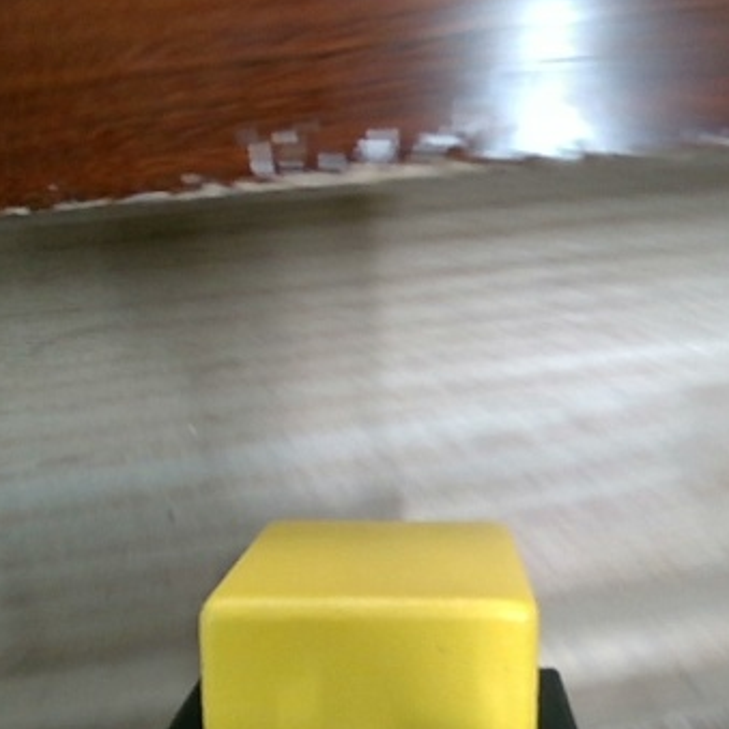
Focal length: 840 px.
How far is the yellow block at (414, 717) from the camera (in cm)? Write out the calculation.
True size ≈ 5.0 cm
Edge pixels: (205, 717), (534, 717)
Apparent size = 534 - 205 = 329 px
Depth = focal length * true size / apparent size = 840 * 5.0 / 329 = 12.8 cm
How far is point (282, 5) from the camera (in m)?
0.15
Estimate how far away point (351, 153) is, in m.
0.16
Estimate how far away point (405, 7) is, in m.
0.16
